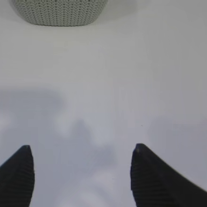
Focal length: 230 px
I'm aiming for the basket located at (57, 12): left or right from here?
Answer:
That's left.
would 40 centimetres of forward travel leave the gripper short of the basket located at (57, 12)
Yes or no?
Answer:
no
